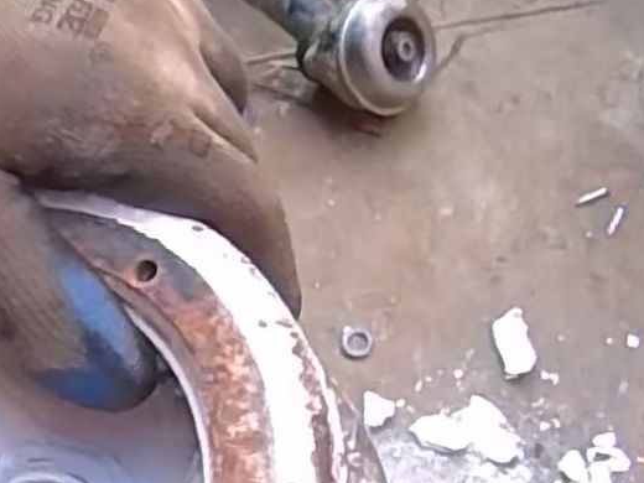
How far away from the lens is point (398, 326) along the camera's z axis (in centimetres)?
52.2

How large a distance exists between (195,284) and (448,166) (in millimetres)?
393

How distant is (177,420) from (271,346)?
0.051 m

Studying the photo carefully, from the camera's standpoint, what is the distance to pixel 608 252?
0.528 metres

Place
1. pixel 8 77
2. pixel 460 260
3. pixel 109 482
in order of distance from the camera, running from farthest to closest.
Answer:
pixel 460 260
pixel 109 482
pixel 8 77

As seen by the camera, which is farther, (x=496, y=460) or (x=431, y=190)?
(x=431, y=190)

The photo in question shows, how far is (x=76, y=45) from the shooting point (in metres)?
0.204

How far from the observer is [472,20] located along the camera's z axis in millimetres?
648

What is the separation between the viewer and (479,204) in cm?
55.9

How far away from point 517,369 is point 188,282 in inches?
12.62

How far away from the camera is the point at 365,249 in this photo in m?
0.553

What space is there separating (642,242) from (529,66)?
0.511 feet

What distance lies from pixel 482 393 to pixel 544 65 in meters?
0.245

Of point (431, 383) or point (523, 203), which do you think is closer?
point (431, 383)

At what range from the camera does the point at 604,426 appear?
0.468 m

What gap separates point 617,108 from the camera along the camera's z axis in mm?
586

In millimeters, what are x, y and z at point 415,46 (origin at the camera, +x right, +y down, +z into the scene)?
(57, -119, 564)

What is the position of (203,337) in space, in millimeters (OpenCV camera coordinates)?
(-25, 20, 197)

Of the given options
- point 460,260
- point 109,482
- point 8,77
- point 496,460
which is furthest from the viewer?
point 460,260

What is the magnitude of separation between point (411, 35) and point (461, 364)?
0.204 meters

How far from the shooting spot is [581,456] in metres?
0.461

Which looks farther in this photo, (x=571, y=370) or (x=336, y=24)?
(x=336, y=24)

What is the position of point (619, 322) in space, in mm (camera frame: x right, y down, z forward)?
(164, 45, 501)
